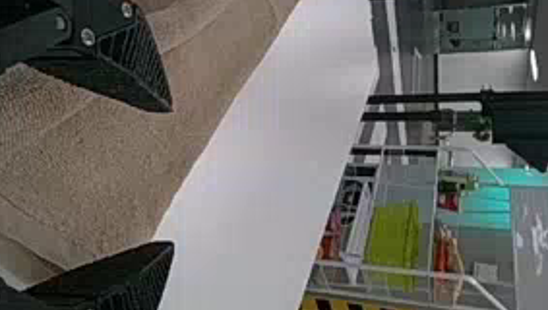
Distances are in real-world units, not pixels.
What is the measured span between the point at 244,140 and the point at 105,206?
23.4 cm

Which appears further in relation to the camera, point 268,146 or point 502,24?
point 502,24

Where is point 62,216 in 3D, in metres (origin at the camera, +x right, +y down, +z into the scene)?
(-0.128, 0.038, 0.271)

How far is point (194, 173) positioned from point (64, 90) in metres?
0.174

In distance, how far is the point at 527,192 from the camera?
192.9 centimetres

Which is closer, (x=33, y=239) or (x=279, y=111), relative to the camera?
(x=33, y=239)

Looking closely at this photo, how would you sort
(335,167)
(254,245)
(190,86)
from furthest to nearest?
1. (335,167)
2. (254,245)
3. (190,86)

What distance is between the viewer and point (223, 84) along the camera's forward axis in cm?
42.5

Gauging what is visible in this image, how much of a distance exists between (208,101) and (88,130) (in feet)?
0.429

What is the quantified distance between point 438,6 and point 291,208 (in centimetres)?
1026.0

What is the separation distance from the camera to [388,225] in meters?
1.780

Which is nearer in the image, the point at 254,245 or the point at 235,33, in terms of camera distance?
the point at 235,33

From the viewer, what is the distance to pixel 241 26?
46.1 cm

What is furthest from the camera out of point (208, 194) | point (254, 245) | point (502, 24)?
point (502, 24)

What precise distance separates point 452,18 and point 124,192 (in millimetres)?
10592

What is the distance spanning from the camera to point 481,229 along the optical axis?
2.410 m

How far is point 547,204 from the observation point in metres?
1.854

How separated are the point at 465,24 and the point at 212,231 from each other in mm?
10511

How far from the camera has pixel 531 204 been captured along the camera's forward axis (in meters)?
1.876

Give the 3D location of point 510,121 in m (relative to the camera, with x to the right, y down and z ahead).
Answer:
(1.246, -0.182, 2.091)

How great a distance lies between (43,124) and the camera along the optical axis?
0.260m

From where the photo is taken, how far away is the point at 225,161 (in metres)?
0.476

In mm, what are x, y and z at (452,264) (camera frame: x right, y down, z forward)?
(695, 427, 1552)
